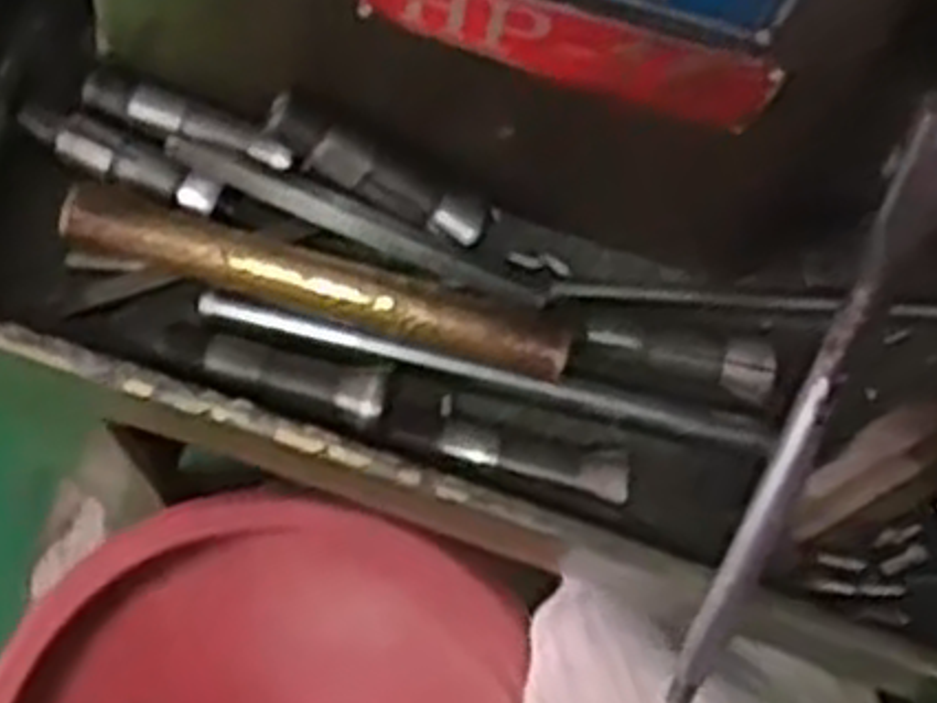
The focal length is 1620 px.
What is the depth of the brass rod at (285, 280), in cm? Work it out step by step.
Endpoints: (61, 206), (569, 358)
Physical size ≈ 16.4 cm
Apparent size = sqrt((569 - 61)^2 + (358 - 206)^2) = 530 px
Depth = focal length * physical size / apparent size = 1620 * 16.4 / 530 = 50.1 cm
